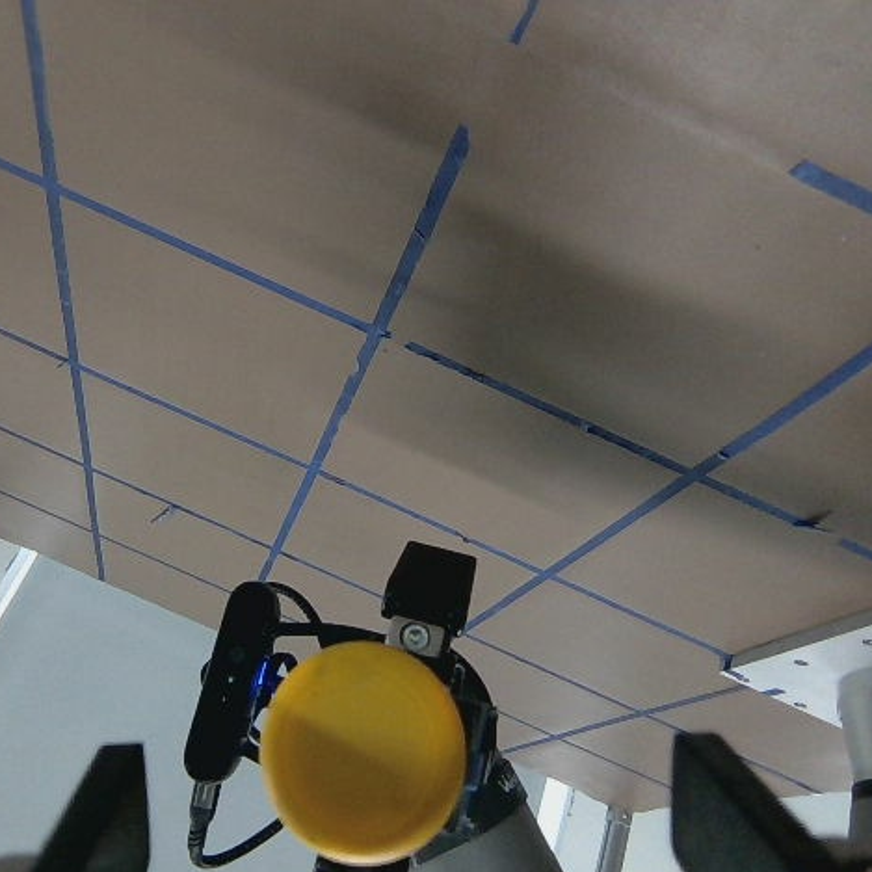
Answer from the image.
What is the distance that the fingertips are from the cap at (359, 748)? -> ~2cm.
